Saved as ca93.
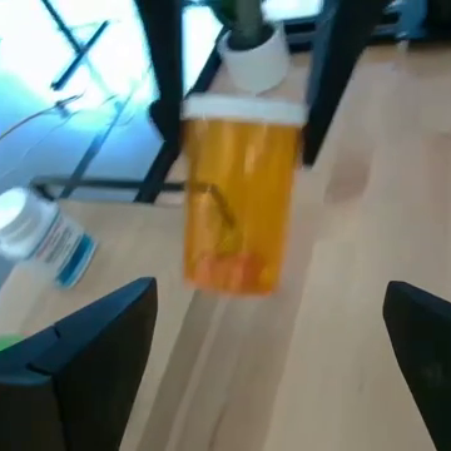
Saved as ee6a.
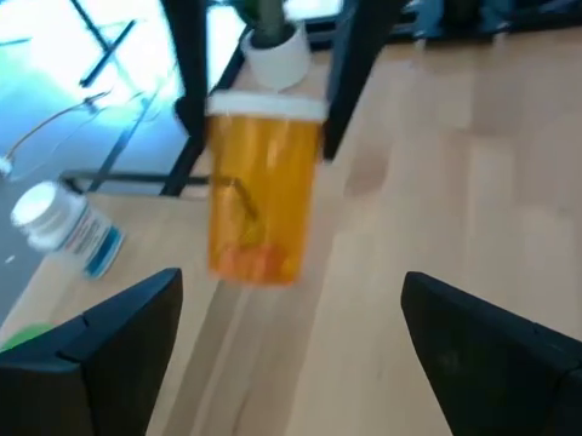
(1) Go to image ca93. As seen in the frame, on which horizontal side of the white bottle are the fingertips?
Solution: right
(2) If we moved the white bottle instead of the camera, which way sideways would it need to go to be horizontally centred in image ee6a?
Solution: right
